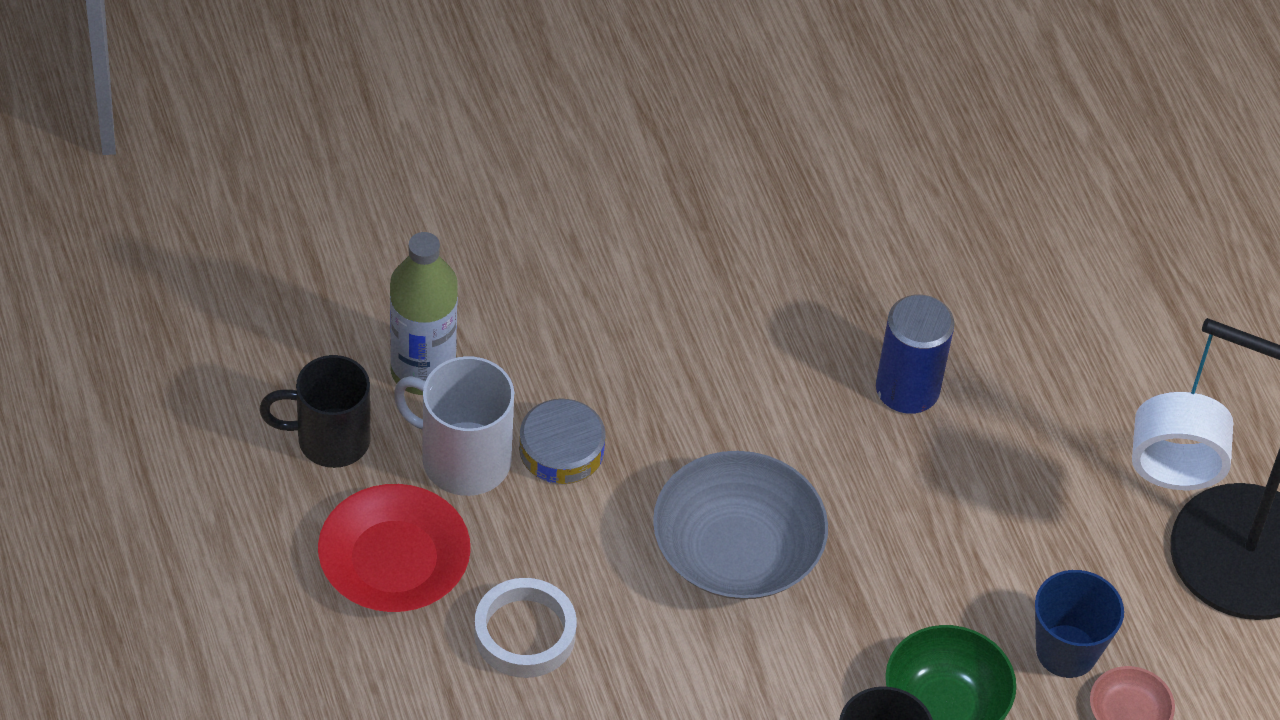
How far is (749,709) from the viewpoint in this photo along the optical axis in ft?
11.076

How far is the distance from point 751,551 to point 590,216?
1.456 ft

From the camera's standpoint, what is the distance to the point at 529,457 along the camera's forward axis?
11.476ft

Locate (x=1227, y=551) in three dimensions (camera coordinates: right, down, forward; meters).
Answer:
(0.580, 0.189, 3.494)

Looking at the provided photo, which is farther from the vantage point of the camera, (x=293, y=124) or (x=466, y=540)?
(x=293, y=124)

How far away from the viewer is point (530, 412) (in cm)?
352.2

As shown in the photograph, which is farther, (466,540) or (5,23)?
(5,23)

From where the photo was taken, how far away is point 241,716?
334.1 centimetres

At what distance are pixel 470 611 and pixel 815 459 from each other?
0.389 m

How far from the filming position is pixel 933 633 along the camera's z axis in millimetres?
3395

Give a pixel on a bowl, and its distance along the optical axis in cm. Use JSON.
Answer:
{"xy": [740, 524], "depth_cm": 349.4}

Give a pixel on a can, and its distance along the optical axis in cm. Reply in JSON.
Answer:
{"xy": [562, 441], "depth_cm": 350.2}

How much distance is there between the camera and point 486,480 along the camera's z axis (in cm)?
348.7

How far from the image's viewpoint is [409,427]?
3.544m

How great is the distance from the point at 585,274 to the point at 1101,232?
55.0 centimetres

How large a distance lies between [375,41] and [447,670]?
0.793 m

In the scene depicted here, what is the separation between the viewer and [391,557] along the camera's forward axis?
3449mm

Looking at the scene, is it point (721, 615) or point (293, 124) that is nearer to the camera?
point (721, 615)

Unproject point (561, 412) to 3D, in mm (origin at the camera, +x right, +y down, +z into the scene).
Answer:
(-78, 52, 3523)
